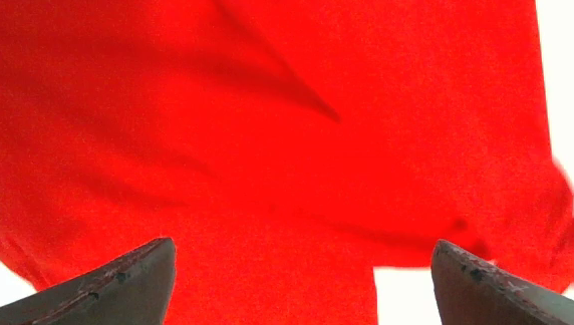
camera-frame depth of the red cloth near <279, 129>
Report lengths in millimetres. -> About 240 mm
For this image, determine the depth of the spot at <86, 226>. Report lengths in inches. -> About 8.8 in
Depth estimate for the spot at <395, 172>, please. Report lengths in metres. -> About 0.264 m
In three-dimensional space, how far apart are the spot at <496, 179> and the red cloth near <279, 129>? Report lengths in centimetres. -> About 15.4 cm
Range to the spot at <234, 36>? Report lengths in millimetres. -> About 221 mm
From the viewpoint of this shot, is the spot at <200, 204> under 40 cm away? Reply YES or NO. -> YES
